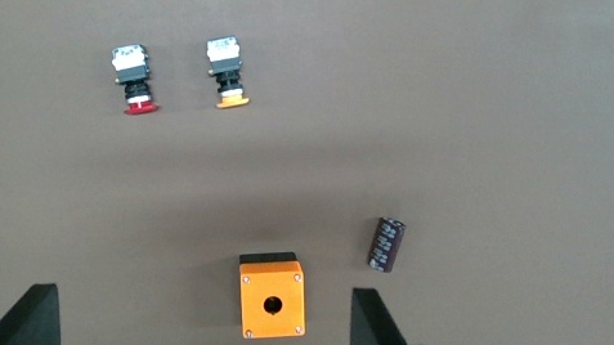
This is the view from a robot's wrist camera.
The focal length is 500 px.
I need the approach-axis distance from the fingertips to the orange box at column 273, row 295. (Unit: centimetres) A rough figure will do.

39 cm

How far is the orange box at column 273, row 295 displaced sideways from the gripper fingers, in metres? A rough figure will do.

0.05 m to the right

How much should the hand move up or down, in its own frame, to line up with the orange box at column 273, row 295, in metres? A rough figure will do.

0.19 m down

